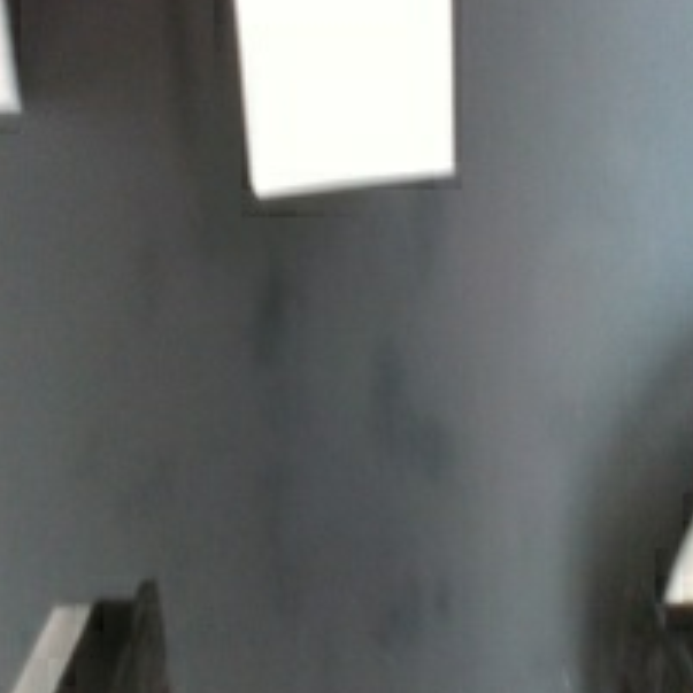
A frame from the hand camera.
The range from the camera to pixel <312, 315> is 0.133 m.
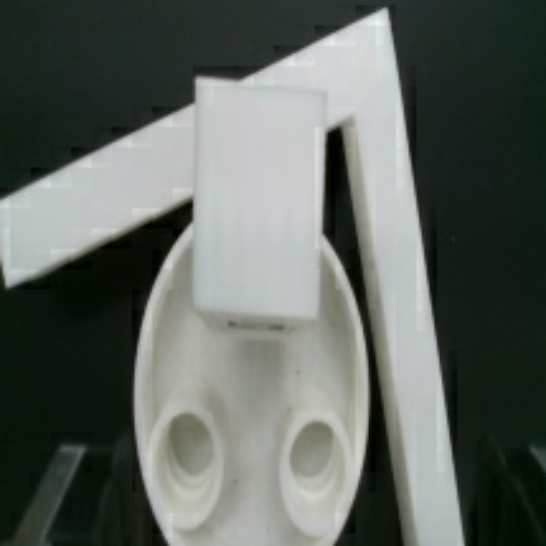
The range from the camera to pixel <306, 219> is 0.107 m.
